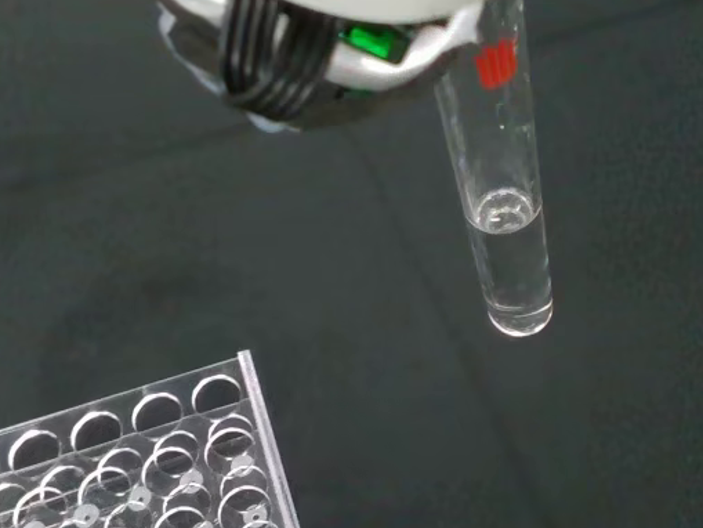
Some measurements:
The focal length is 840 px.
<question>the depth at the surface at x=294, y=452 in centimetres? Format: JSON</question>
<answer>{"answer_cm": 39.0}</answer>
<question>Distance, the surface at x=68, y=478 to the surface at x=372, y=394 in centimetres? Format: JSON</question>
<answer>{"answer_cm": 14.6}</answer>
<question>Distance of the surface at x=294, y=452 relative to the surface at x=562, y=246 in centimetres? Format: JSON</question>
<answer>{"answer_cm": 18.1}</answer>
<question>Camera-wise, the surface at x=68, y=478 or the surface at x=441, y=210, which is closer? Format: JSON</question>
<answer>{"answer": "surface at x=68, y=478"}</answer>
<question>Quick one: depth of the surface at x=562, y=246 in centimetres? Format: JSON</question>
<answer>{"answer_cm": 45.4}</answer>
<question>What distance separates the surface at x=210, y=473 from the camera in centimetres? Format: JSON</question>
<answer>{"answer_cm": 38.3}</answer>
<question>How far is the surface at x=372, y=394 from where the picture was taken in centimetres? Format: JSON</question>
<answer>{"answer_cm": 40.7}</answer>
